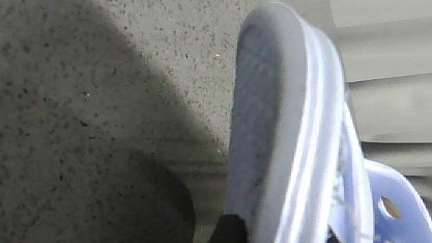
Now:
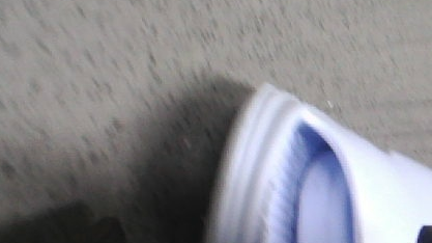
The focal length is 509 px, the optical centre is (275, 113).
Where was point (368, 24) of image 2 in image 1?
hidden
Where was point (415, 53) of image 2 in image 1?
hidden
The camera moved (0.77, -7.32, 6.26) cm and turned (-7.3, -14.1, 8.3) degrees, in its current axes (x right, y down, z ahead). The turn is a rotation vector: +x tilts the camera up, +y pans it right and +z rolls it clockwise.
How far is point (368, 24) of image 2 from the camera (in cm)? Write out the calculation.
Match in image 1: hidden, so can't triangulate
Depth ≈ 31.9 cm
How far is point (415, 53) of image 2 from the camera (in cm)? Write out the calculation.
Match in image 1: hidden, so can't triangulate
Depth ≈ 40.2 cm
